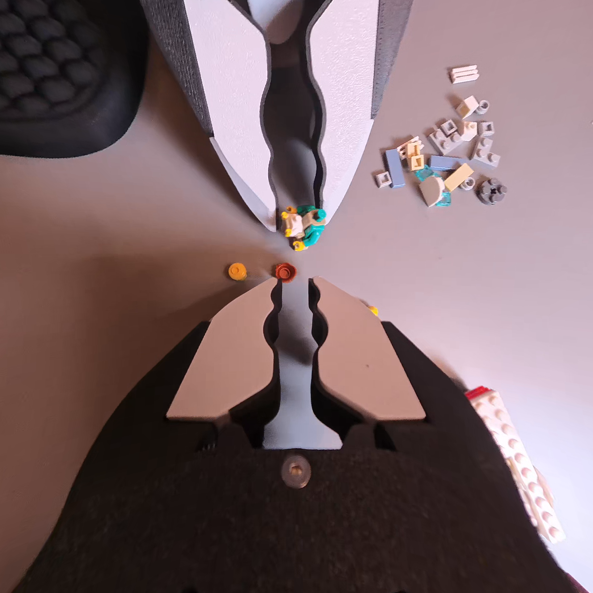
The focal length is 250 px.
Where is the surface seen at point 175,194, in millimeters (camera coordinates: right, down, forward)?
(-75, -64, 155)

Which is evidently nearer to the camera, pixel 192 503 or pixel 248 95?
pixel 192 503

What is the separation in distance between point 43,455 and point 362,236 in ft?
0.750

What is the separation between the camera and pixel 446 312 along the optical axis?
15.7 centimetres

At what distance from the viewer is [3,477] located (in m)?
0.142

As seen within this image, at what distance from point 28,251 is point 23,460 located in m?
0.122

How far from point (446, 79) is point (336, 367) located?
208 millimetres

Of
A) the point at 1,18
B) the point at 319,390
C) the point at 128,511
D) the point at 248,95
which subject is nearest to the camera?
the point at 128,511

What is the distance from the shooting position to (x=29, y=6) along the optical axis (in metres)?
0.139

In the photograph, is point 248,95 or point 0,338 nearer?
point 248,95

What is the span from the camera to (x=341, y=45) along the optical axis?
0.096m

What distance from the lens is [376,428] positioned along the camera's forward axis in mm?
62

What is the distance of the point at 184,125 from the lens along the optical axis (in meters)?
0.158

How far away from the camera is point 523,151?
0.164 metres

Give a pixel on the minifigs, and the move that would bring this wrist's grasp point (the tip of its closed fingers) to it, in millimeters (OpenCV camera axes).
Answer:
(303, 226), offset (4, -28, -15)

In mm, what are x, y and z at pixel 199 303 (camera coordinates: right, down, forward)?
(-59, 4, 152)

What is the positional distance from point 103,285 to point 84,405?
2.79 inches

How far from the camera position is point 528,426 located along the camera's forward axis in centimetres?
15.4
